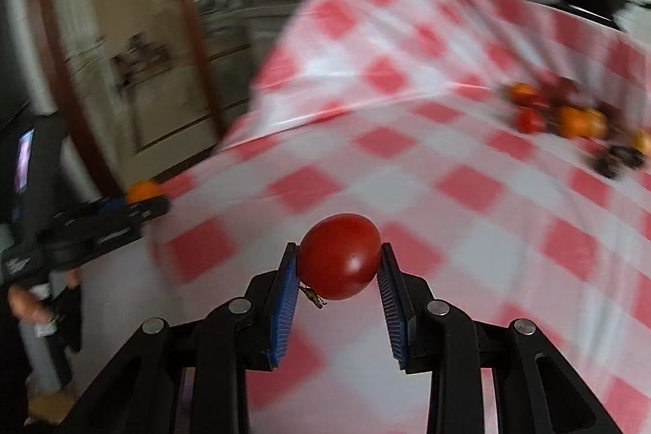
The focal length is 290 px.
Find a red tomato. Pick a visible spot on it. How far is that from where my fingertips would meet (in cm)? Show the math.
Where the fingertips would meet: pixel (340, 261), depth ≈ 12.9 cm
Red tomato: pixel (340, 251), depth ≈ 10.2 cm
Forward = object depth - fingertip depth = 10.2 - 12.9 = -2.7 cm
Right of the fingertips ≈ 0.0 cm
Down from the fingertips ≈ -1.1 cm
Total distance = sqrt(forward^2 + right^2 + down^2) = sqrt((-2.7)^2 + 0.0^2 + (-1.1)^2) = 2.9 cm
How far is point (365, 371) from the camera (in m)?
0.142
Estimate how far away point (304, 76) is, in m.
0.354
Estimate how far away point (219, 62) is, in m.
1.407
